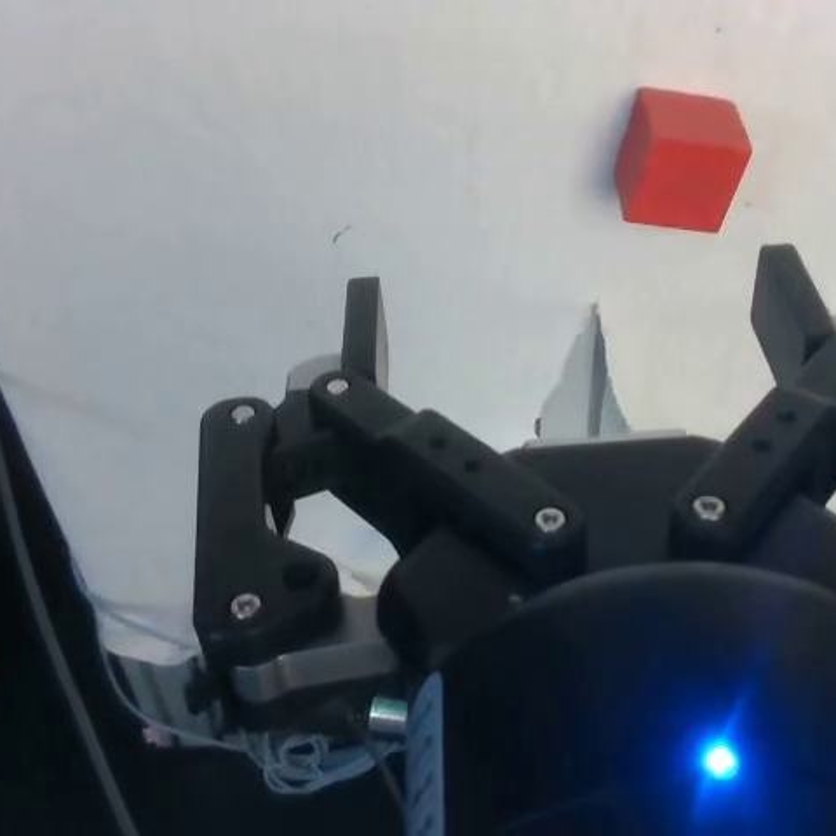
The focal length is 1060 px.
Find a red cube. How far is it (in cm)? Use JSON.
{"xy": [685, 152], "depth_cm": 50.4}
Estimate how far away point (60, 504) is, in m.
0.757
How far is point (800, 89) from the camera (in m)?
0.537
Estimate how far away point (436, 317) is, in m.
0.638
